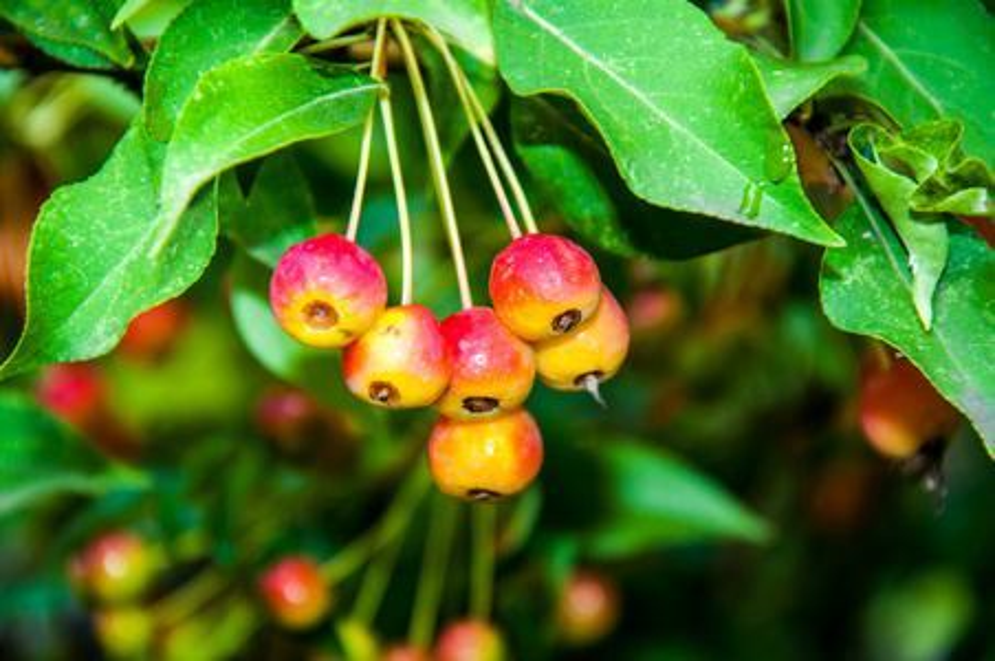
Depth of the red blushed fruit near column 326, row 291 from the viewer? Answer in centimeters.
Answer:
21.1
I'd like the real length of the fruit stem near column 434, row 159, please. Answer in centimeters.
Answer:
4.3
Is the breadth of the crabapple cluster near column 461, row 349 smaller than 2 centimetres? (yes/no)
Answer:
No.
